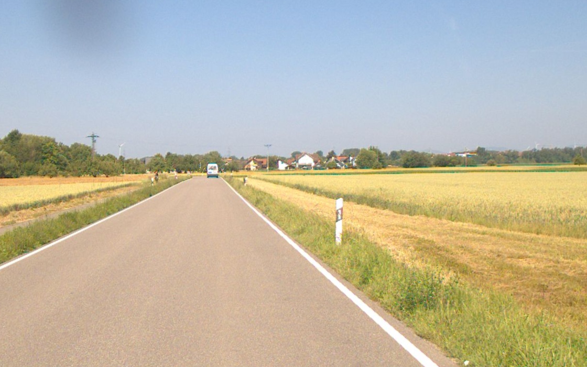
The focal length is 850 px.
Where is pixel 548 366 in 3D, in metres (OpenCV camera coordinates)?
(1.82, 1.25, 6.22)

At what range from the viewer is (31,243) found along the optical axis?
1809 cm

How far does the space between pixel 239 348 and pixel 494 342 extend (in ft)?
7.05

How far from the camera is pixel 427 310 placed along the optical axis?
29.0 feet

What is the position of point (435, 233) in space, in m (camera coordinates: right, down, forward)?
(4.54, 1.52, 27.50)

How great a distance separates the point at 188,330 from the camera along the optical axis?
814 cm

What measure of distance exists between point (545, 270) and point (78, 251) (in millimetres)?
9781

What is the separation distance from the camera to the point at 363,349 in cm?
742

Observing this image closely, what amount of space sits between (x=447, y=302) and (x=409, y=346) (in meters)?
1.36

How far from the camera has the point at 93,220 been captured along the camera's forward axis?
2758cm

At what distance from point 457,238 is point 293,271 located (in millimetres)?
13151

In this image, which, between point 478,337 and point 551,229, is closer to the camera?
point 478,337

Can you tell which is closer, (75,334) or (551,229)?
(75,334)

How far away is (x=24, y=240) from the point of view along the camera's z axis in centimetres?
1770

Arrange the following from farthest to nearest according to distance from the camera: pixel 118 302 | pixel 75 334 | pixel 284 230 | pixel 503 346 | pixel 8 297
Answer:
1. pixel 284 230
2. pixel 8 297
3. pixel 118 302
4. pixel 75 334
5. pixel 503 346

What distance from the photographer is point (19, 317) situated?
361 inches

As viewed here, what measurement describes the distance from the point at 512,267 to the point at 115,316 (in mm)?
11840

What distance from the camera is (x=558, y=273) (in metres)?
17.8

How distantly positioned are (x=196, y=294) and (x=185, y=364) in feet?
12.5

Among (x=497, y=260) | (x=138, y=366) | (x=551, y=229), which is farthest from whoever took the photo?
(x=551, y=229)

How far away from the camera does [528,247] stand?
2253 centimetres

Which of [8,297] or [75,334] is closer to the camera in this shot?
[75,334]

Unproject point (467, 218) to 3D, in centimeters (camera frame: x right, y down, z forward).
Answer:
(641, 125, 3176)
